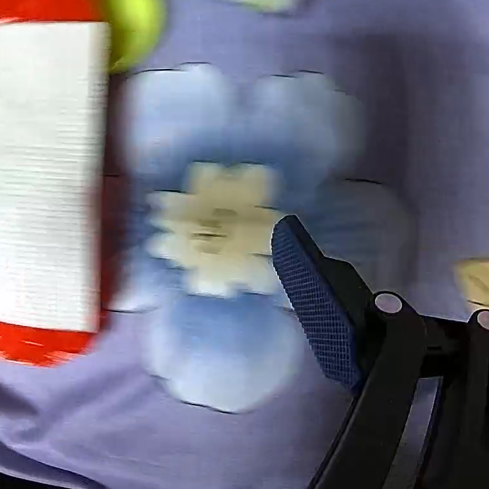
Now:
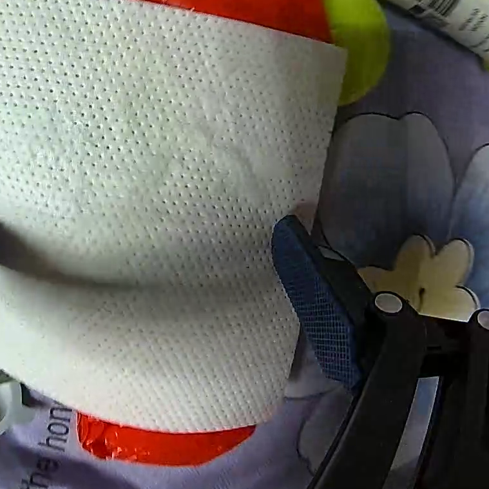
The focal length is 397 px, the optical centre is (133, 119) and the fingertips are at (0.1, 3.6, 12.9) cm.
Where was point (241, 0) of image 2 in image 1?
[29, 12]
